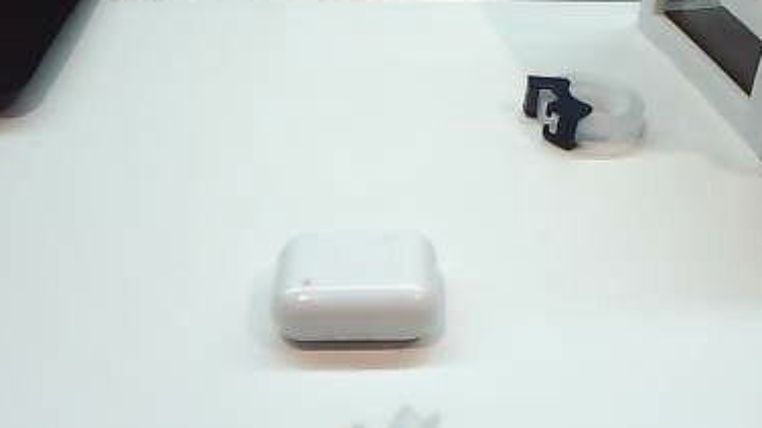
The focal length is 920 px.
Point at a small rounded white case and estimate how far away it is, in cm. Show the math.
Pixel: (361, 289)
Edges: (274, 289), (442, 289)
Apparent size = 442 − 274 = 168 px
Physical size ≈ 5.6 cm
Depth = focal length × physical size ÷ apparent size = 920 × 5.6 ÷ 168 = 30.7 cm
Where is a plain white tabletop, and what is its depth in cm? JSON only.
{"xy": [45, 284], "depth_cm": 32.5}
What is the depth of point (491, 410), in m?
0.288
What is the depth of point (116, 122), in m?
0.416
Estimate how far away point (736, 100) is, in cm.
43.7
